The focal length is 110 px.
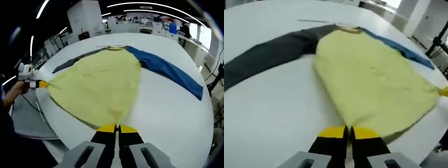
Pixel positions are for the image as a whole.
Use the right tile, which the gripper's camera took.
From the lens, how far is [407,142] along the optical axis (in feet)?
0.545

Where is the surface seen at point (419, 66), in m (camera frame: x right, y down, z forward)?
(0.370, -0.077, 0.397)

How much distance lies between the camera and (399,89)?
9.47 inches

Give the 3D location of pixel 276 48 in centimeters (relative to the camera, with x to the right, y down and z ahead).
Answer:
(-15.9, -9.0, 25.9)

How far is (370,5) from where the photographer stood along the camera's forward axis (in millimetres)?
2355

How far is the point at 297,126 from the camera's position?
0.163 meters

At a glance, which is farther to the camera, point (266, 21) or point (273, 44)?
point (266, 21)

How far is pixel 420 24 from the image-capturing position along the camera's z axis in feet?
10.202

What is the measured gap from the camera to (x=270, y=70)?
8.68 inches

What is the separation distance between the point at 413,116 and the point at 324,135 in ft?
0.686

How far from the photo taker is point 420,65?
404 millimetres

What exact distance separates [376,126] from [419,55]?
531 mm

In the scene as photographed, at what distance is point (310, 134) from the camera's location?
0.159 m

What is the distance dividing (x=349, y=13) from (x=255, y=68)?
65.9cm

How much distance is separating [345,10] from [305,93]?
718 mm

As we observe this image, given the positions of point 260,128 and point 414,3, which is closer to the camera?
point 260,128

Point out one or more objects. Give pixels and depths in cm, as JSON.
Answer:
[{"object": "grey sleeve", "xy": [261, 59], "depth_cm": 22.9}, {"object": "garment", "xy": [372, 83], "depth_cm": 23.0}]
